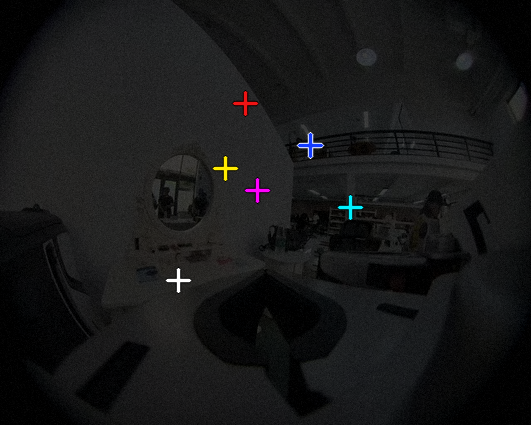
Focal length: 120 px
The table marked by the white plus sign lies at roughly 52cm from the camera.
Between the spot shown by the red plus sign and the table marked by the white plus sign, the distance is 169cm.
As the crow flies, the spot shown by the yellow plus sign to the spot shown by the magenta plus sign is 48cm.
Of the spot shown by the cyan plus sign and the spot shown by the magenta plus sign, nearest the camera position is the spot shown by the magenta plus sign.
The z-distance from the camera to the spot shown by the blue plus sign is 388cm.
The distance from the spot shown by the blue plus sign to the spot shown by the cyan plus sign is 244cm.
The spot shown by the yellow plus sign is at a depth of 106cm.
